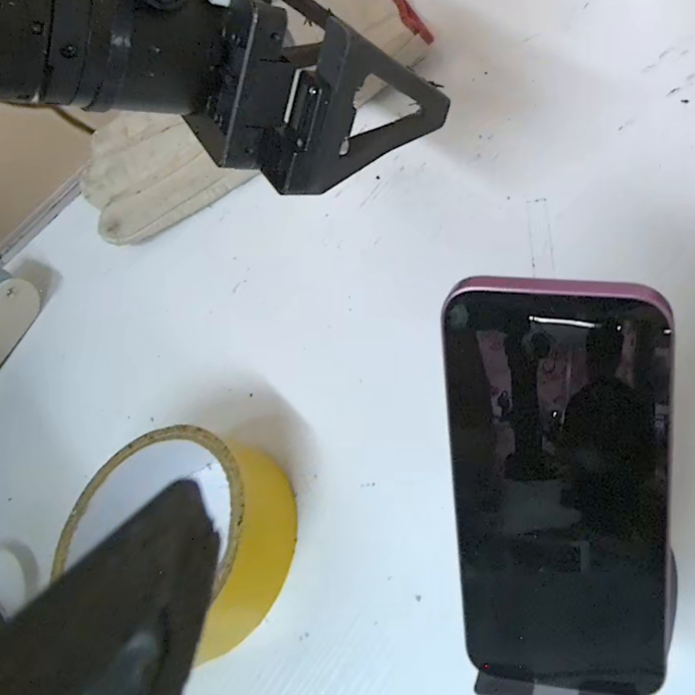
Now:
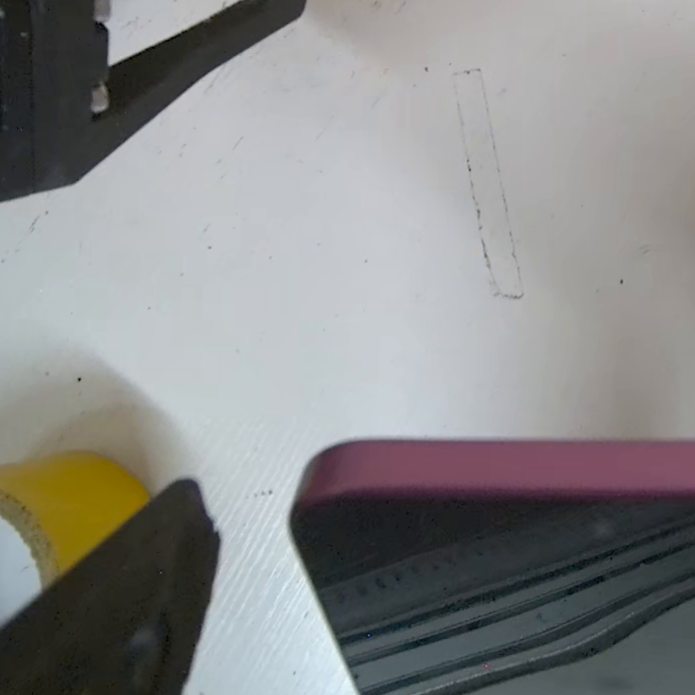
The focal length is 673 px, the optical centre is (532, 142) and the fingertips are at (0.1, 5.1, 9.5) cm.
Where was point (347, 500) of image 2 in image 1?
[474, 292]
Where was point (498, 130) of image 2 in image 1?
[555, 241]
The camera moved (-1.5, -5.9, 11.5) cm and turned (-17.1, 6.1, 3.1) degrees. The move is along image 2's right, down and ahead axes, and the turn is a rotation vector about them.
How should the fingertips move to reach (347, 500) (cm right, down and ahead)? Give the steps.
Match in image 1: (474, 292)
Lens distortion: small
Corrected for the turn = (474, 292) rotated by (17.1, -6.1, -3.1) degrees = (405, 94)
Parallax in y = 94 - 500 = -406 px
Pixels from centre = 94 - 142 = -48 px
Depth = (focal length · move down - pixels from centre · move ahead) / parallax = (673 · (-5.9) - (-48) · 11.5) / (-406) = (-3970.7 - (-552)) / (-406) = -3418.7 / (-406) = 8.4 cm
Right of the camera ≈ -2.3 cm
Down from the camera ≈ 4.2 cm
Offset = (right, down, depth) - fingertips = (-2.3, 4.2, 8.4) - (0.1, 5.1, 9.5) = (-2.4, -0.9, -1.1) cm
Between the fingers? maybe
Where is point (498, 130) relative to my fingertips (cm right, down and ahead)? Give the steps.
Match in image 1: (555, 241)
Lens distortion: small, but non-square pixels can throw off triangulation
Depth by eye ≈ 26.9 cm
Right of the camera = (x - centre x) · depth / focal length = (498 - 532) · 26.9 / 673 = -1.4 cm
Down from the camera = (y - centre y) · depth / focal length = (130 - 142) · 26.9 / 673 = -0.5 cm
Offset = (right, down, depth) - fingertips = (-1.4, -0.5, 26.9) - (0.1, 5.1, 9.5) = (-1.5, -5.6, 17.4) cm
Between the fingers? no
